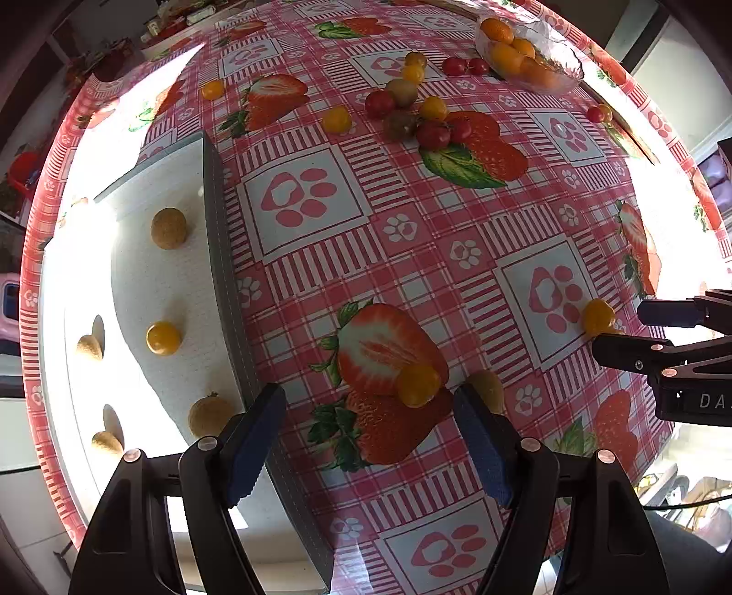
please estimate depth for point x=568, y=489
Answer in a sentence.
Along the camera's viewing axis, point x=568, y=489 is 2.1 inches out.

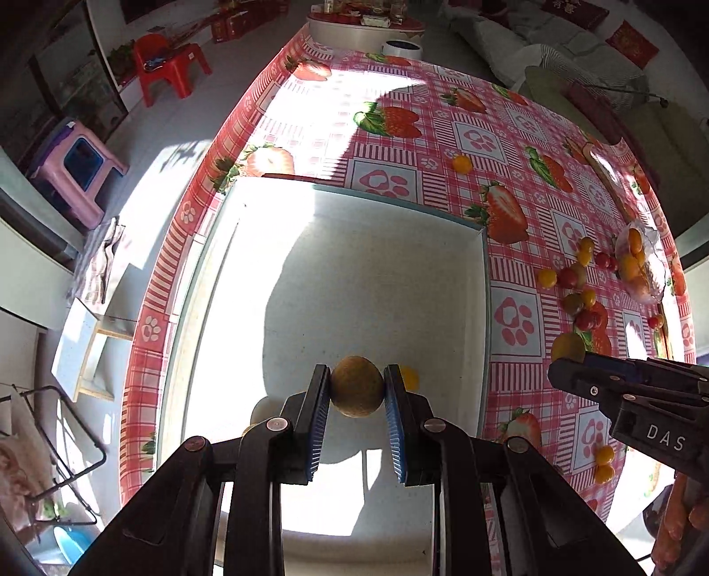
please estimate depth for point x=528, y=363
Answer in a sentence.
Along the camera's viewing axis, point x=528, y=363 is 8.1 inches out.

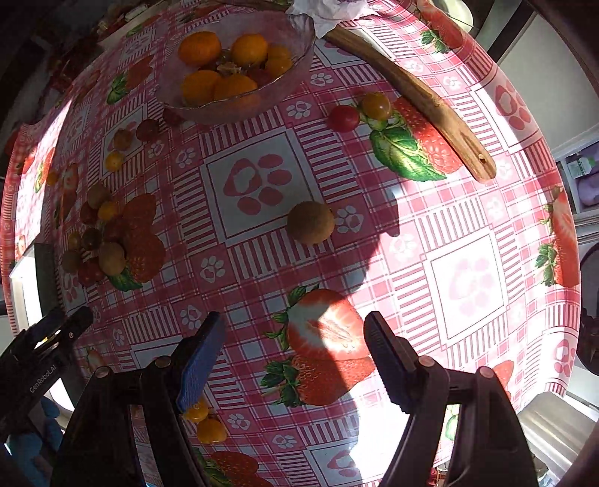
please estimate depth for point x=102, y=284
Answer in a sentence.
Along the camera's viewing axis, point x=102, y=284 is 6.5 inches out.

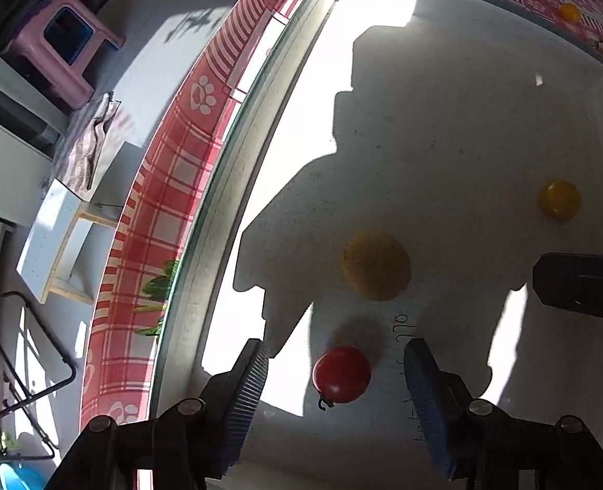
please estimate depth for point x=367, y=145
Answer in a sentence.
Along the camera's viewing axis, point x=367, y=145 is 5.8 inches out.

